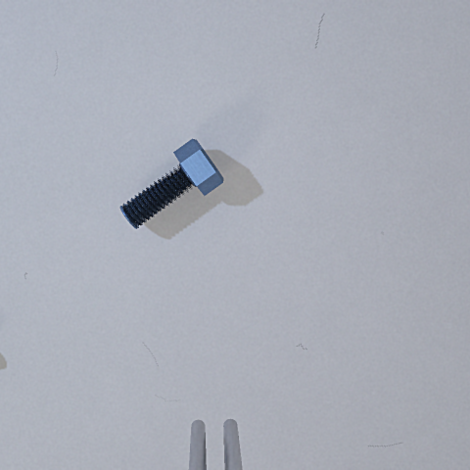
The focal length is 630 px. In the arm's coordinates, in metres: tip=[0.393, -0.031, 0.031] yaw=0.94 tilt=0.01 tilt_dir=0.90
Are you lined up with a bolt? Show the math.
Bolt: at (175, 184)
Where the gripper would land: (209, 315)
Offset right in the picture: about -0.011 m
Offset up in the picture: about 0.058 m
Picture right, in the arm's axes = (cos(yaw), sin(yaw)) = (cos(0.94), sin(0.94)) = (0.590, 0.808)
Picture up, in the arm's axes = (-sin(yaw), cos(yaw)) = (-0.808, 0.590)
Move = offset right * picture right + offset up * picture up = -0.011 * (0.590, 0.808) + 0.058 * (-0.808, 0.590) = (-0.053, 0.025) m
Target = tip + move = (0.393, -0.031) + (-0.053, 0.025) = (0.340, -0.006) m
Distance to move = sqrt((-0.053)^2 + 0.025^2) = 0.059 m
Lined up (within 0.02 m)? 0.059 >= 0.02, so no
